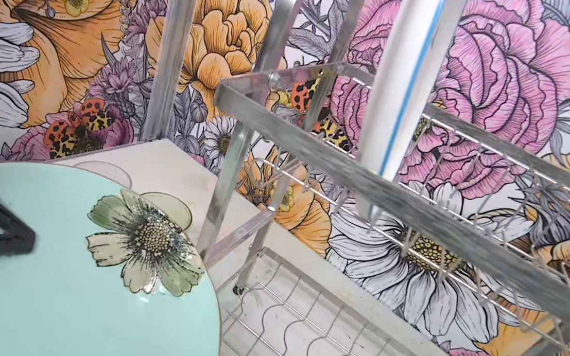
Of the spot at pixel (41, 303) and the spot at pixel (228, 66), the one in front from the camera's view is the spot at pixel (41, 303).
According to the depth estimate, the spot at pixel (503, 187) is 55.6 cm from the camera.
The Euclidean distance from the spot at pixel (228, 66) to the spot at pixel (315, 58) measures 19.3 cm.
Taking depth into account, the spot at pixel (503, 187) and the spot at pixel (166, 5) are 67.7 cm apart.
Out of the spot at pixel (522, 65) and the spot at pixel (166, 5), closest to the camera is the spot at pixel (522, 65).
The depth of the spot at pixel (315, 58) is 64.7 cm.
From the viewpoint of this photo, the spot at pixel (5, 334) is 15.7 cm away.
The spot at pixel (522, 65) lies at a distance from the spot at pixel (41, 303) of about 60.4 cm.
